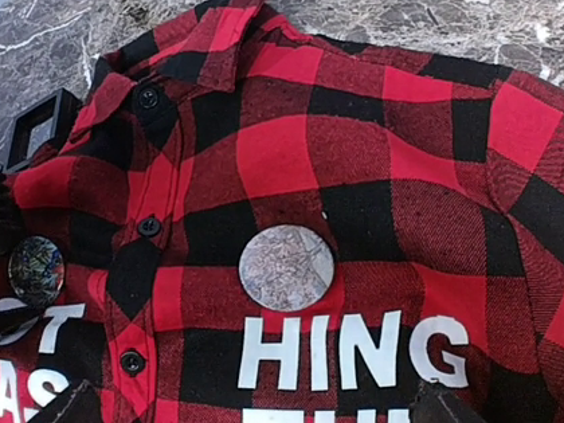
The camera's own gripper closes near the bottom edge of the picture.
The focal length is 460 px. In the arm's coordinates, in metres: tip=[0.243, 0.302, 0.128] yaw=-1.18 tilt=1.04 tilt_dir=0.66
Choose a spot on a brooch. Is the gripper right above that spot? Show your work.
Brooch: pixel (286, 267)
Where the gripper would land: (355, 411)
Offset right in the picture ≈ -0.027 m
Offset up in the picture ≈ 0.066 m
Picture right, in the arm's axes = (cos(yaw), sin(yaw)) = (cos(-1.18), sin(-1.18)) = (0.381, -0.925)
Picture up, in the arm's axes = (-sin(yaw), cos(yaw)) = (0.925, 0.381)
Move = offset right * picture right + offset up * picture up = -0.027 * (0.381, -0.925) + 0.066 * (0.925, 0.381) = (0.051, 0.050) m
New position = tip + move = (0.243, 0.302) + (0.051, 0.050) = (0.294, 0.352) m
Length of the move = sqrt(0.051^2 + 0.050^2) = 0.071 m
Lined up (within 0.02 m)? 0.071 >= 0.02, so no
